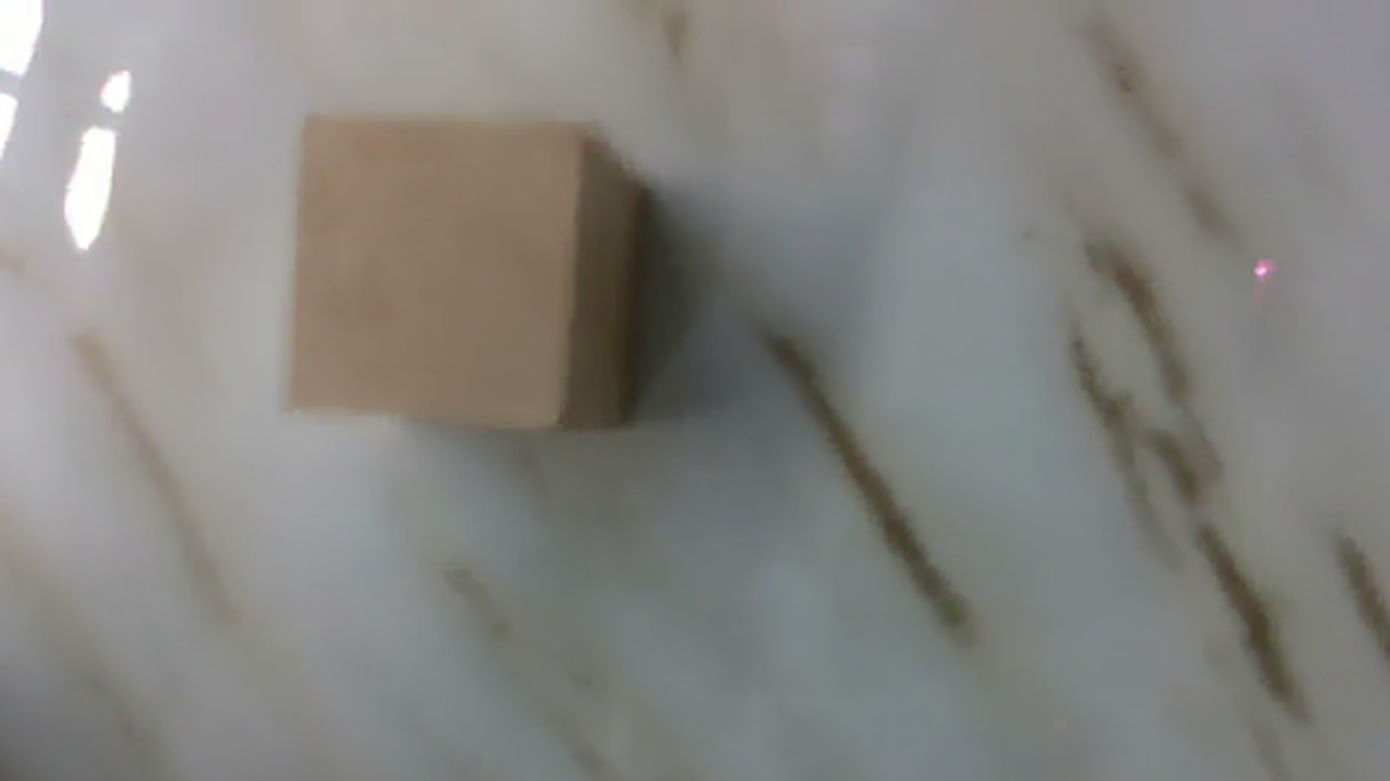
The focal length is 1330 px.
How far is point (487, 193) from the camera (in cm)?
26.4
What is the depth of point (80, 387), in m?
0.341
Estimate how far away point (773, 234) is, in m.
0.316
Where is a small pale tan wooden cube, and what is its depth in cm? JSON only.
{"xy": [466, 216], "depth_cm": 26.5}
